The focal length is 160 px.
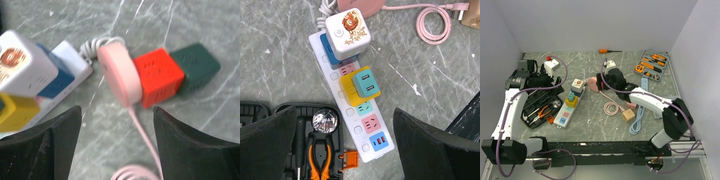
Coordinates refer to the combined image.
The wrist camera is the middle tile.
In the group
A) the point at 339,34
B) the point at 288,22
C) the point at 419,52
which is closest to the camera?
the point at 339,34

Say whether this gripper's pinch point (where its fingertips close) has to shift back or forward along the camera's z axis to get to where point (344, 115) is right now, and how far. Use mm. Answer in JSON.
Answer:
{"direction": "forward", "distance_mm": 199}

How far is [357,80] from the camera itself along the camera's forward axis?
9.73 inches

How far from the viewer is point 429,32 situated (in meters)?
0.412

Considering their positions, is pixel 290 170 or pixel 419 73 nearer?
pixel 290 170

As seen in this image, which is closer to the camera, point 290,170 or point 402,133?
point 402,133

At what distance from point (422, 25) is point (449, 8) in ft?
0.290

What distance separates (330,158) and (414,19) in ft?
1.258

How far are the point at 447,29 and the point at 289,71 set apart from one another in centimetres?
39.4

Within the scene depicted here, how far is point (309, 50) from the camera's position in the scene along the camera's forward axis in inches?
14.57

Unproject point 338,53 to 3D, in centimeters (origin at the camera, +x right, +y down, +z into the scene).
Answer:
(-3.2, -5.5, 23.9)

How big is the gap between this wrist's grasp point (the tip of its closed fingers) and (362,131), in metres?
0.212

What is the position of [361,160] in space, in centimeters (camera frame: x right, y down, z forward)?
(0.3, 16.5, 37.5)

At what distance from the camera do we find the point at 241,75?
34.7cm

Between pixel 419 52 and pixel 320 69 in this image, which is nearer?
pixel 320 69

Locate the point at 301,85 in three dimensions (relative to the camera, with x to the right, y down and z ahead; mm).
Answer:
(-134, -10, 364)

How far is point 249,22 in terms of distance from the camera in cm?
35.4

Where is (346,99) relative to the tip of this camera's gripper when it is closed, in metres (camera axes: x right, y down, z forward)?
(-0.015, 0.002, 0.206)

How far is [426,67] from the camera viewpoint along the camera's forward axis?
0.407 meters

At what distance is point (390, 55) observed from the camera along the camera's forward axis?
396mm

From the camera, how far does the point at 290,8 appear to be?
0.368m

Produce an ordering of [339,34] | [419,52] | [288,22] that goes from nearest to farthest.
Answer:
[339,34] → [288,22] → [419,52]

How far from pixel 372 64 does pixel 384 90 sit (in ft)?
0.212

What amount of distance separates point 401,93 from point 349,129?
0.494 feet

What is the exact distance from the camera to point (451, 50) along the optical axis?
0.418 metres

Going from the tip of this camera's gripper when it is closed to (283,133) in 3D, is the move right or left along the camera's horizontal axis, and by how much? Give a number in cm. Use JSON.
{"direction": "left", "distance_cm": 4.2}

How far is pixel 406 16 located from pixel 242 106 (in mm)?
431
